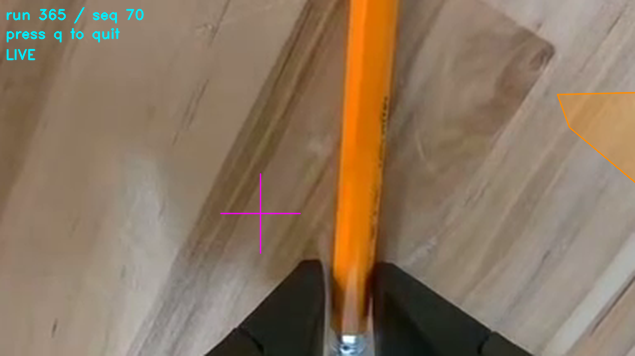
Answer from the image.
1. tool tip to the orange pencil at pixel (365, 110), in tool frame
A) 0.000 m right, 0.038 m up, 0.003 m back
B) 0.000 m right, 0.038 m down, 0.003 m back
A)
